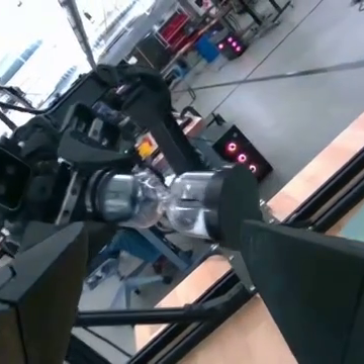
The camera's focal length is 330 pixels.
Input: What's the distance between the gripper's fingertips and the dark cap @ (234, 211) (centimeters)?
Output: I estimate 6.8 centimeters.
